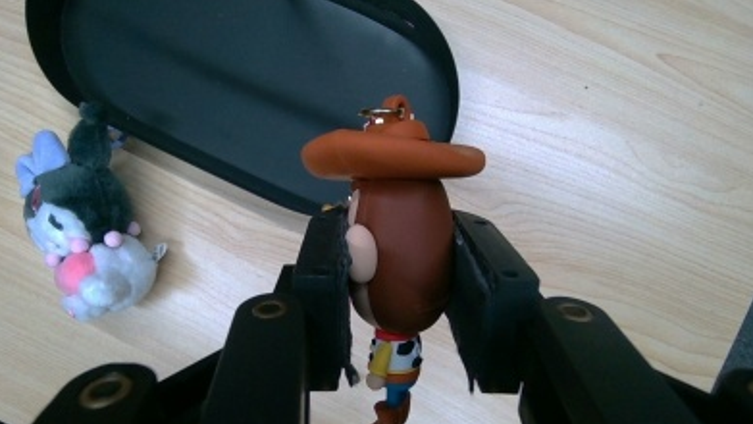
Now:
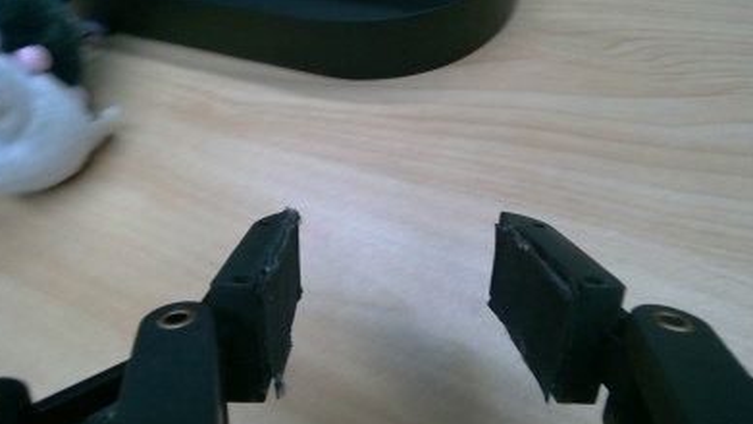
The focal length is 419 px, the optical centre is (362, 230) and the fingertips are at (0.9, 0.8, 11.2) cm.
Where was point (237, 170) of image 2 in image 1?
[250, 287]
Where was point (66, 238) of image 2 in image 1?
[158, 325]
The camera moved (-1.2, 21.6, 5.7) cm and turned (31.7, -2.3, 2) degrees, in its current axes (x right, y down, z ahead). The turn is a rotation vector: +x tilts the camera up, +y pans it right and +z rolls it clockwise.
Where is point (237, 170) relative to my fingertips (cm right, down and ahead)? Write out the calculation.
Match in image 1: (250, 287)
Lens distortion: small
With the camera's turn undone = (250, 287) rotated by (-31.7, 2.3, -2) degrees = (247, 577)
Parallax in y = 577 - 170 = 407 px
Pixels from centre = 577 - 230 = 347 px
Depth = (focal length * move down - pixels from centre * move ahead) / parallax = (419 * 21.6 - 347 * 5.7) / 407 = (9050.4 - 1977.9) / 407 = 7072.5 / 407 = 17.4 cm
Right of the camera = (x - centre x) * depth / focal length = (237 - 362) * 17.4 / 419 = -5.2 cm
Down from the camera = (y - centre y) * depth / focal length = (170 - 230) * 17.4 / 419 = -2.5 cm
Offset = (right, down, depth) - fingertips = (-5.2, -2.5, 17.4) - (0.9, 0.8, 11.2) = (-6.1, -3.3, 6.2) cm
Would the fingertips close on that exact spot? no
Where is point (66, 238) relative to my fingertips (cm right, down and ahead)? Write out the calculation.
Match in image 1: (158, 325)
Lens distortion: small
With the camera's turn undone = (158, 325) rotated by (-31.7, 2.3, -2) degrees = (118, 646)
Parallax in y = 646 - 238 = 408 px
Pixels from centre = 646 - 230 = 416 px
Depth = (focal length * move down - pixels from centre * move ahead) / parallax = (419 * 21.6 - 416 * 5.7) / 408 = (9050.4 - 2371.2) / 408 = 6679.2 / 408 = 16.4 cm
Right of the camera = (x - centre x) * depth / focal length = (66 - 362) * 16.4 / 419 = -11.6 cm
Down from the camera = (y - centre y) * depth / focal length = (238 - 230) * 16.4 / 419 = 0.3 cm
Offset = (right, down, depth) - fingertips = (-11.6, 0.3, 16.4) - (0.9, 0.8, 11.2) = (-12.5, -0.5, 5.2) cm
Would the fingertips close on that exact spot? no
